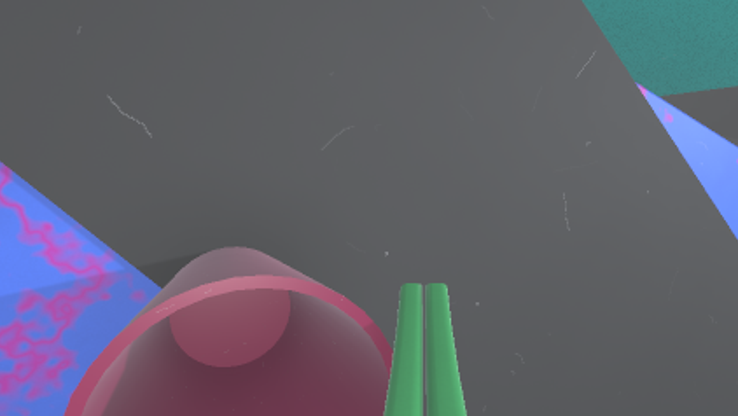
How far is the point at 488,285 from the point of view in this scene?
254 mm

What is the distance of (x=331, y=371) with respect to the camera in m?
0.17

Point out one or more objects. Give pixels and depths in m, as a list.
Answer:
- cup (229, 394): 0.197 m

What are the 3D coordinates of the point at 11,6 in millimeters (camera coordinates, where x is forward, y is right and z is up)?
(186, -123, 71)

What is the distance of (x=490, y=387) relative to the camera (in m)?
0.26

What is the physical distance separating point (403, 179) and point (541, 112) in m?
0.09

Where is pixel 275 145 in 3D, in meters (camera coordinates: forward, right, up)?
(0.216, -0.038, 0.027)

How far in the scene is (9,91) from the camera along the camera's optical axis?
0.19 metres

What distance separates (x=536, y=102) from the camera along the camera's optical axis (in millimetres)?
251

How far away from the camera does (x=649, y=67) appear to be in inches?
35.17

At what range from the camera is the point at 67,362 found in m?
0.20

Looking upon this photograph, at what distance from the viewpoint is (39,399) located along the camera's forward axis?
0.20 m

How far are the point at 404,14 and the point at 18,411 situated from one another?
22.1 centimetres
